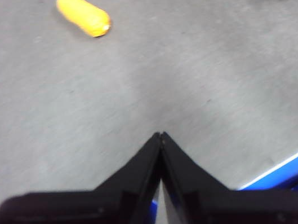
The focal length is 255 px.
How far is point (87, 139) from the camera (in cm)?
39.8
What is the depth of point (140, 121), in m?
0.40
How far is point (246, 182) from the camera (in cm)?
33.4
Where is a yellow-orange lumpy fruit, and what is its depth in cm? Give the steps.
Pixel: (83, 15)
Opposite edges: (77, 25), (89, 3)
Span in the image = sqrt((89 - 77)^2 + (25 - 3)^2) = 25 px
Actual span: about 4.7 cm
Distance from the camera = focal length * actual span / span in the image = 255 * 4.7 / 25 = 47.9 cm
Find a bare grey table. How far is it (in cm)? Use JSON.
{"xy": [144, 77], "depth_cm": 42.4}
